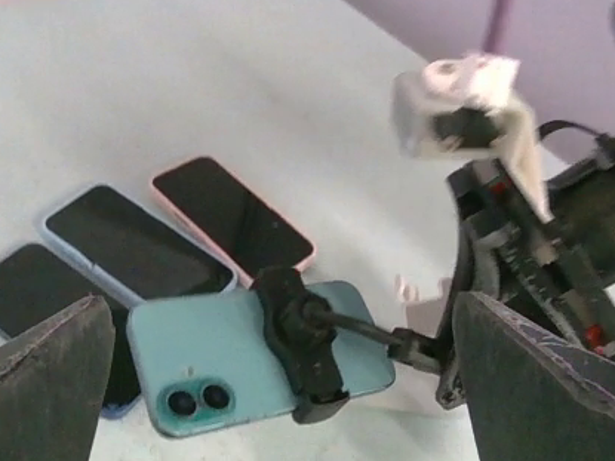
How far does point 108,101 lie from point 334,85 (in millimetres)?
264

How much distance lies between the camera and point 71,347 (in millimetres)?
120

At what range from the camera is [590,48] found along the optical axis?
77.5cm

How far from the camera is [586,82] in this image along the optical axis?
0.795 metres

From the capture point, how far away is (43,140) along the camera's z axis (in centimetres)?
56.7

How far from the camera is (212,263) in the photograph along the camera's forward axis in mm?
508

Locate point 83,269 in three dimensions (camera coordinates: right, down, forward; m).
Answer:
(-0.171, 0.029, 0.479)

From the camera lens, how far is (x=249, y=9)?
0.821 meters

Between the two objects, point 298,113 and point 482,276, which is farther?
point 298,113

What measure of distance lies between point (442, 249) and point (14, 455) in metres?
0.540

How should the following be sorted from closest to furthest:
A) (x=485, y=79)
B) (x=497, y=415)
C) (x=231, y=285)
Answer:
(x=497, y=415)
(x=485, y=79)
(x=231, y=285)

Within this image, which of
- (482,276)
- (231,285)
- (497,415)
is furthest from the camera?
(231,285)

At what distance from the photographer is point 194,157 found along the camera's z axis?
591 millimetres

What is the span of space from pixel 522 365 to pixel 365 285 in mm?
444

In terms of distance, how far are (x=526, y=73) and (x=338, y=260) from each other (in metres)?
0.447

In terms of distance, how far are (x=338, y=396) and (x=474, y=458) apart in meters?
0.191

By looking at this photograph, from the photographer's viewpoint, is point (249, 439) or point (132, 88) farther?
point (132, 88)

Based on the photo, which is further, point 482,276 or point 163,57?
point 163,57

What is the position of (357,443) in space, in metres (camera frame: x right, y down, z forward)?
(0.035, 0.150, 0.447)

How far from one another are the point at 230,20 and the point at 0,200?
401 millimetres

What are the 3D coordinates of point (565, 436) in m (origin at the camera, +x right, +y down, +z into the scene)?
(0.036, 0.029, 0.091)

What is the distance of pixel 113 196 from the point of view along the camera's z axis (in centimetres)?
52.8

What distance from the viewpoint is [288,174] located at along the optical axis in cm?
62.2
